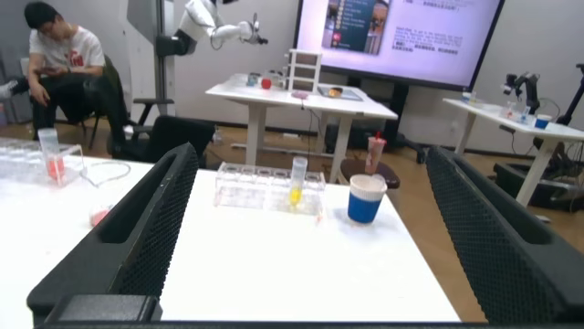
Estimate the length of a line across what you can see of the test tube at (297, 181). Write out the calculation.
Real size ≈ 10.8 cm
Edge pixels: (294, 205), (301, 157)
Apparent size = √((301 - 294)² + (205 - 157)²) = 49 px
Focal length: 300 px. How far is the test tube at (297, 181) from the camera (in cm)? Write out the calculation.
Distance = focal length · real size / apparent size = 300 · 10.8 / 49 = 66.1 cm
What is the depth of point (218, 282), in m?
0.458
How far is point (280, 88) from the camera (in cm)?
227.8
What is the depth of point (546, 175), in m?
2.647
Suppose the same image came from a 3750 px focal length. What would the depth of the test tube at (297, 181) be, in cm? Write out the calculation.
Distance = focal length · real size / apparent size = 3750 · 10.8 / 49 = 826.5 cm
